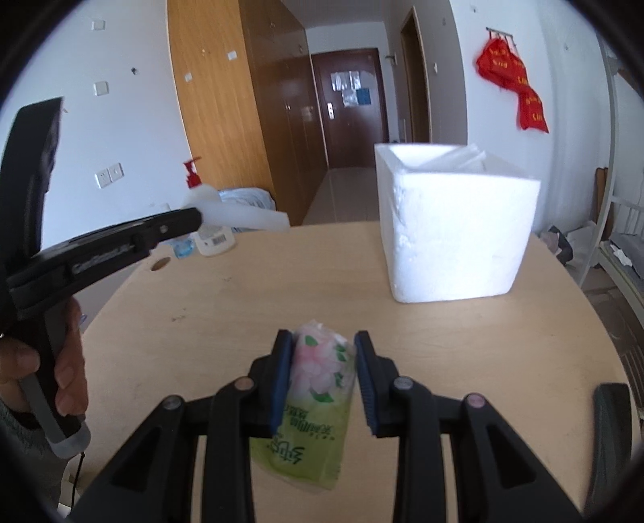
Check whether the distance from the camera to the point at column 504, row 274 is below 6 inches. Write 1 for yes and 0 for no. 0
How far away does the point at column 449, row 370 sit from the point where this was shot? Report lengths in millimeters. 209
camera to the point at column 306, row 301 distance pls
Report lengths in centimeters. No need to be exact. 32
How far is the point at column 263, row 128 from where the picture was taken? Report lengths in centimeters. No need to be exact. 138
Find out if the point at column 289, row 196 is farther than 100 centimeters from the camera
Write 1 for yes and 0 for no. 1
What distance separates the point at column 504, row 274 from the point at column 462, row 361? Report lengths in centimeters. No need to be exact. 13
